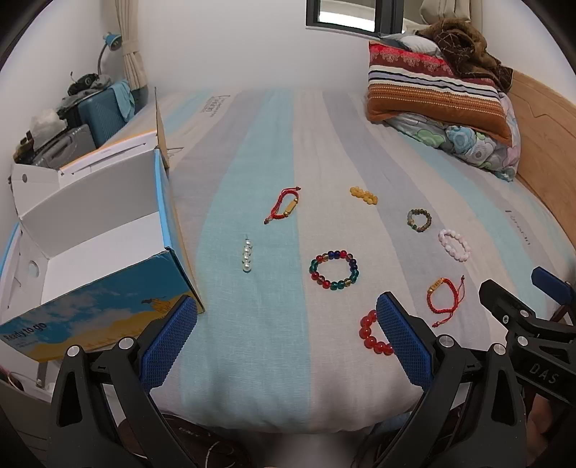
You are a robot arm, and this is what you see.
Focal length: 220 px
Depth-wise, which is further back, the spot at (229, 421) or the spot at (323, 162)? Tell me briefly. The spot at (323, 162), I'd say.
Find the distance between the spot at (351, 284) and the spot at (219, 174). Measure in cm. Tell me briefly. They're about 34.9 cm apart.
Distance of the spot at (381, 176) from the lens in cm? Tell me briefly. 47.4 cm, roughly.
Which one is more distant from the lens: the spot at (219, 174) or the spot at (351, 284)? Tell me briefly. Probably the spot at (219, 174).
Quick one: depth of the spot at (253, 278) in cm? Tell me briefly. Roughly 28.0 cm from the viewpoint.
Depth estimate for the spot at (232, 409), please. Measure in cm. Tell me briefly. Roughly 17.1 cm from the viewpoint.
